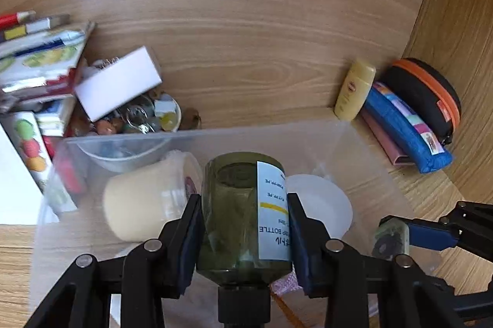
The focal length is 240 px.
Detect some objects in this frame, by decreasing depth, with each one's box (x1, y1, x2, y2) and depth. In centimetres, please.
1. yellow bottle: [334, 60, 376, 121], 32.3 cm
2. black orange zipper pouch: [380, 58, 461, 145], 29.3 cm
3. blue pencil case: [364, 82, 453, 173], 28.2 cm
4. white bowl: [78, 101, 182, 173], 18.1 cm
5. white box: [75, 47, 162, 122], 17.2 cm

